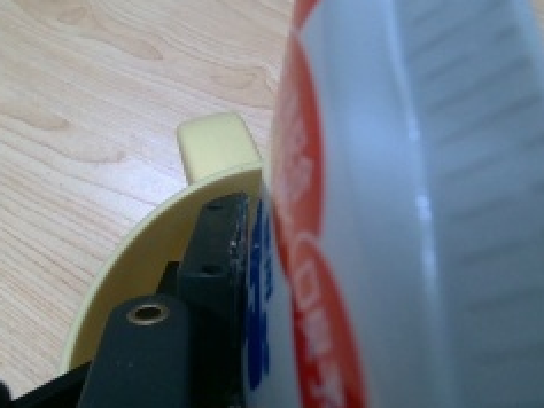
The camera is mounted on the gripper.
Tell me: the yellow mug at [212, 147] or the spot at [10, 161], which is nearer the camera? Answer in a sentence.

Looking at the yellow mug at [212, 147] and the spot at [10, 161], what sits nearer the lens is the yellow mug at [212, 147].

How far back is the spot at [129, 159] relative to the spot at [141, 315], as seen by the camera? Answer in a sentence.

Measured from the camera, the spot at [129, 159] sits behind the spot at [141, 315] by 14.4 centimeters.

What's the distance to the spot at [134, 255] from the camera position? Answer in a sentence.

From the lens, the spot at [134, 255] is about 8.2 centimeters away.

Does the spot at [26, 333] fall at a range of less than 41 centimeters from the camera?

yes

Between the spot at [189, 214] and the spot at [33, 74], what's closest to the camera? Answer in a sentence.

In the comparison between the spot at [189, 214] and the spot at [33, 74], the closer to the camera is the spot at [189, 214].

